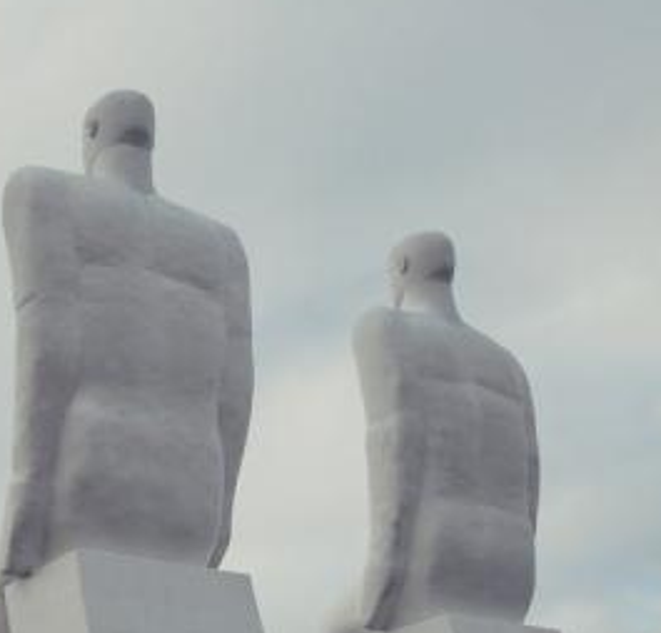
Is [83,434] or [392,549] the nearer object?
[83,434]

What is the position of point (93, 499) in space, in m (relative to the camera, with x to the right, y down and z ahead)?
(-1.41, 1.09, 8.46)

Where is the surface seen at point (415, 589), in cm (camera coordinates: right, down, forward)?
(65, 208, 1090)

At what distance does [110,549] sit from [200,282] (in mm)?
1905

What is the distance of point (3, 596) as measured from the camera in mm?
8860

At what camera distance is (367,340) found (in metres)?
11.5

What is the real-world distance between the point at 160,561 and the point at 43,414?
113cm

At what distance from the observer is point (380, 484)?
36.3 ft

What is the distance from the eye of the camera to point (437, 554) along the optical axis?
1087 centimetres

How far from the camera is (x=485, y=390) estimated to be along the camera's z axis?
1166 centimetres

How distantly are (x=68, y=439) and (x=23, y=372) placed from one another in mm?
495

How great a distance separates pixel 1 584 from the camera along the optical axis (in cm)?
882

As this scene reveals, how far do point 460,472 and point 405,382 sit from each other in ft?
2.68

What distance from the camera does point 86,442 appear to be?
8.54 meters

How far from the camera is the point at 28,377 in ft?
28.3

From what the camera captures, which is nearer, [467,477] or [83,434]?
[83,434]

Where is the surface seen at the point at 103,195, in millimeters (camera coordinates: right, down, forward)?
(-1444, -763, 9221)

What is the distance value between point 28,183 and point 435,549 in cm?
418

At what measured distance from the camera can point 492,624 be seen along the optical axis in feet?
35.6

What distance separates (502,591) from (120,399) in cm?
389
